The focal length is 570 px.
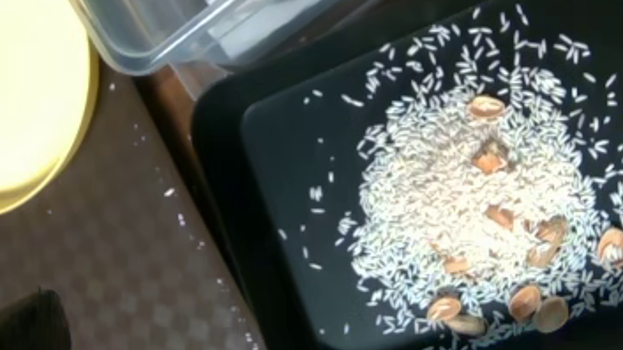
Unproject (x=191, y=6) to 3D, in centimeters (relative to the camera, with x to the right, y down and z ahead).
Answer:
(-6.9, -9.8, 32.9)

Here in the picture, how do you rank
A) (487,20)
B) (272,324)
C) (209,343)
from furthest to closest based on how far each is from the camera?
(209,343) → (272,324) → (487,20)

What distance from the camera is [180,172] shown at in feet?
1.14

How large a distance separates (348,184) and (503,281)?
9.5 cm

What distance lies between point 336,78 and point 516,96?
96 mm

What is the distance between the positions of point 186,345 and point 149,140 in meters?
0.12

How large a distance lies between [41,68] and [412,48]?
9.31 inches

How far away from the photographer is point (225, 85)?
310 mm

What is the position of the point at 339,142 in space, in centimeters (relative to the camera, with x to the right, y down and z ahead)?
(1.6, -1.8, 31.4)

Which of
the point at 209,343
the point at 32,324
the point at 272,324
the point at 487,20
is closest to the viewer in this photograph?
the point at 32,324

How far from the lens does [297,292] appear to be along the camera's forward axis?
0.33 meters

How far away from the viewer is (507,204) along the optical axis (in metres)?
0.29

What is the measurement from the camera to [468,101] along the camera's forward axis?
29.0cm

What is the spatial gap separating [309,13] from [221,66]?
6.3 centimetres

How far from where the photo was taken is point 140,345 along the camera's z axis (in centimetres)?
36.3

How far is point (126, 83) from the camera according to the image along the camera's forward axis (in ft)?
1.16

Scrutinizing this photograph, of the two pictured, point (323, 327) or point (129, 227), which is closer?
point (323, 327)

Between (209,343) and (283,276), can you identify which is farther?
(209,343)

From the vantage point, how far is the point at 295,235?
0.33 m

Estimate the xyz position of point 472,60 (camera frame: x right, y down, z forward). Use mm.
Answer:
(83, -59, 288)

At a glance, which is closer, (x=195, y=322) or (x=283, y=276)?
(x=283, y=276)

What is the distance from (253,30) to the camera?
0.30 meters

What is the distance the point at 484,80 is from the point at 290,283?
0.503 feet
